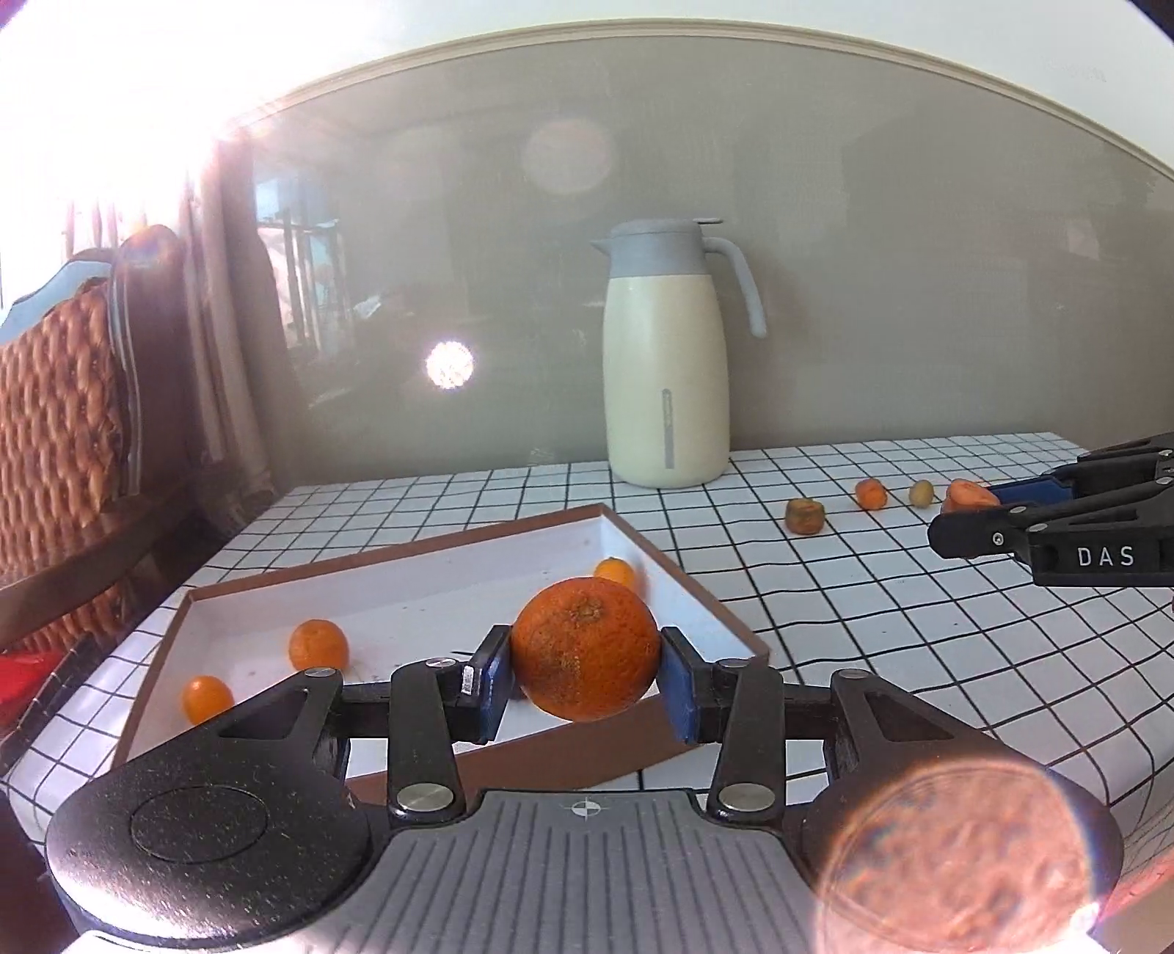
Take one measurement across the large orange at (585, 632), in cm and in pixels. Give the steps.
Actual size ≈ 3.7 cm
Edges: (585, 577), (585, 721)
Apparent size = 721 - 577 = 144 px
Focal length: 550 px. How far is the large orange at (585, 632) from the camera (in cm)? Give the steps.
Depth = focal length * actual size / apparent size = 550 * 3.7 / 144 = 14.1 cm
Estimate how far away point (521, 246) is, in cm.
60.2
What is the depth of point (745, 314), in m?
0.621
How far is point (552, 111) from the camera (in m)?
0.536
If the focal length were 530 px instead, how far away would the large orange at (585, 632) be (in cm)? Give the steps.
Depth = focal length * actual size / apparent size = 530 * 3.7 / 144 = 13.6 cm
